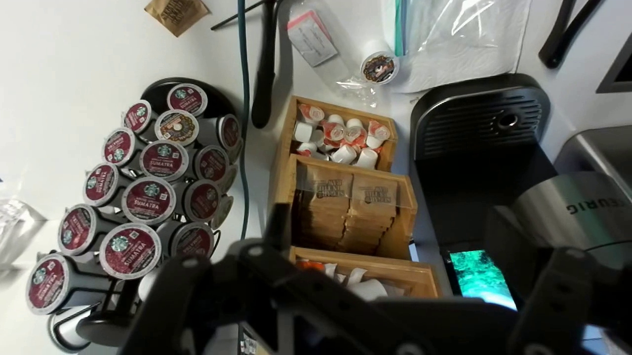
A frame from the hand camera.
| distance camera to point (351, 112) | 0.574 metres |
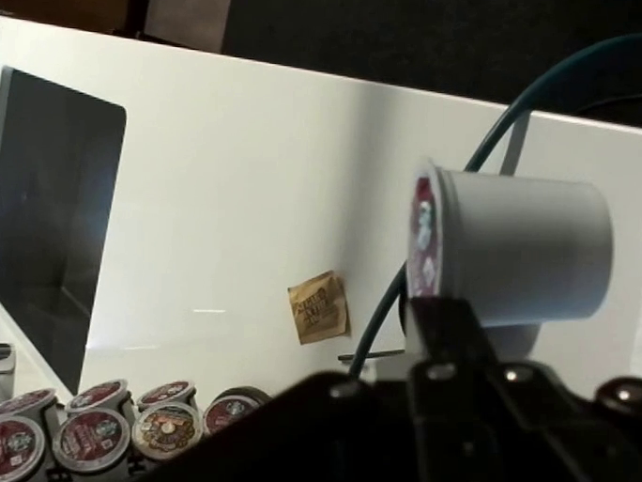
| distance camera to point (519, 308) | 0.178 metres |
